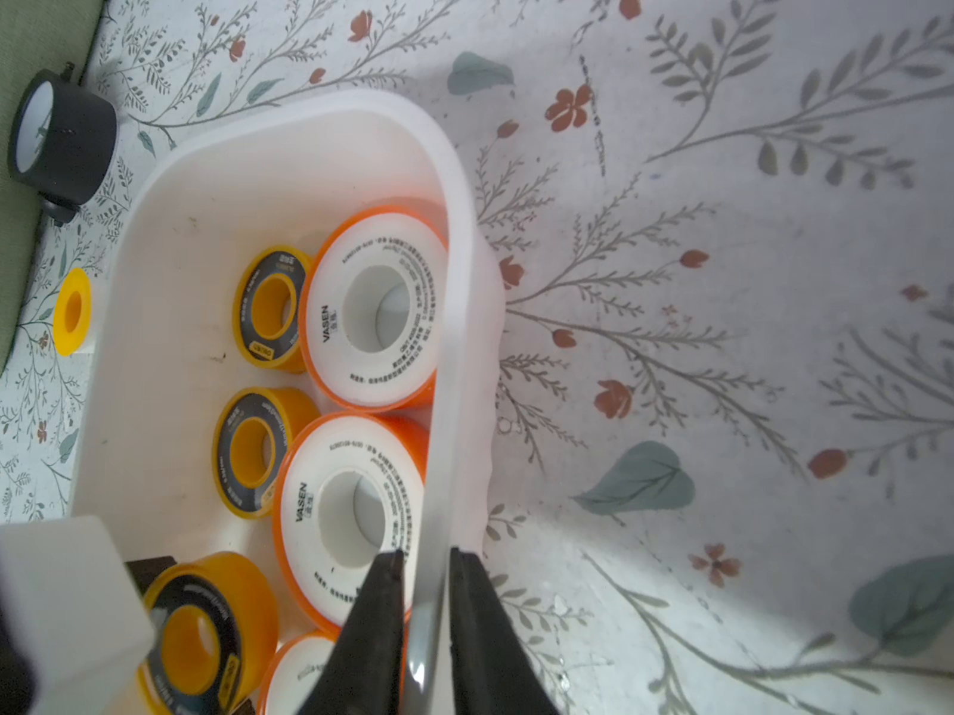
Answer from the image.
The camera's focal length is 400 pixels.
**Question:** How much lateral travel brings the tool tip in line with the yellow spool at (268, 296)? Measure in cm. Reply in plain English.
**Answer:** The lateral shift required before the jaws line up with the yellow spool at (268, 296) is 7.4cm left.

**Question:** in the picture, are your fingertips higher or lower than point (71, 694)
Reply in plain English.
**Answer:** The fingertips are higher in the picture.

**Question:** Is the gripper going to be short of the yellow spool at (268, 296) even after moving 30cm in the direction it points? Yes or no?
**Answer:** No.

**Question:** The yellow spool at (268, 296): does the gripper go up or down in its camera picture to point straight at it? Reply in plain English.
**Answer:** To line up on the yellow spool at (268, 296), the camera view shows the gripper should go up.

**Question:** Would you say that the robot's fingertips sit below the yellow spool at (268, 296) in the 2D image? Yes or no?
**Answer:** Yes.

